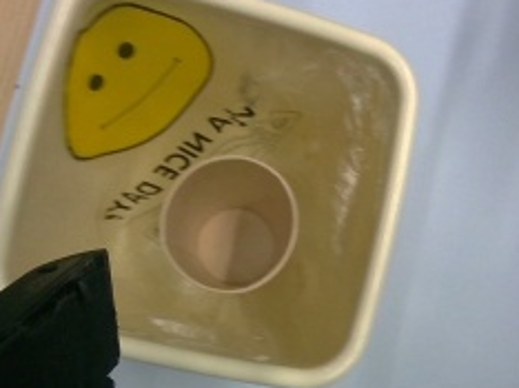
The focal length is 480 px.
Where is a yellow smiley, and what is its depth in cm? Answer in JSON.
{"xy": [134, 76], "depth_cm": 23.5}
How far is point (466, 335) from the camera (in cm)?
35.8
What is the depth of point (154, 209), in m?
0.297
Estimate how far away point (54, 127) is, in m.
0.206
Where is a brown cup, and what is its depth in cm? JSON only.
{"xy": [229, 225], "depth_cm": 32.8}
